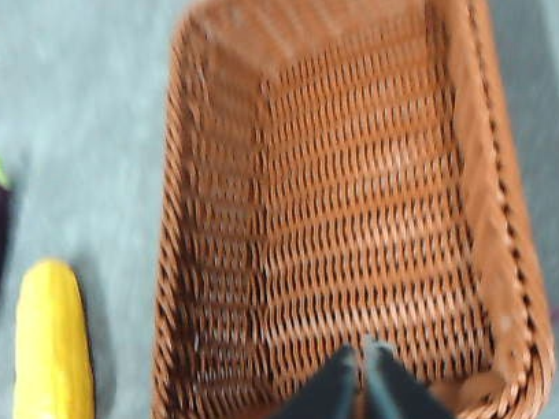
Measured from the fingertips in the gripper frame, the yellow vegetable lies 0.188 m to the left, 0.157 m down and 0.195 m forward.
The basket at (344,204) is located 0.230 m from the end effector's fingertips.
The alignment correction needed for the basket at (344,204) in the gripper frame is 0.013 m to the left and 0.039 m down.
